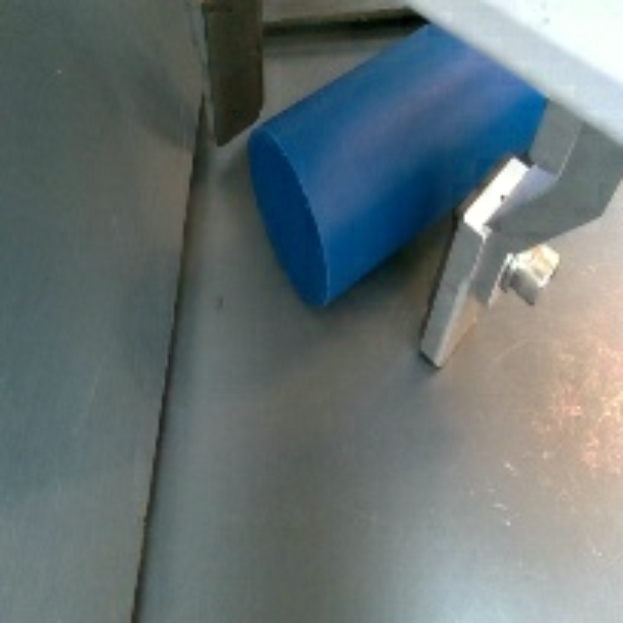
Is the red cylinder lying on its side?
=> It's lying on its side, but it's blue, not red.
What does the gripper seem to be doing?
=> It seems to be getting ready to grasp or release the object between its jaws.
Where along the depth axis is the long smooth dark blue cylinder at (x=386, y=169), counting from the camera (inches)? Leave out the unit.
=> 4.6
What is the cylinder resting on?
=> The cylinder is lying on a grey metal-looking surface.
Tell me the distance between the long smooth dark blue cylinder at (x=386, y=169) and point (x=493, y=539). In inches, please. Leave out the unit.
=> 2.7
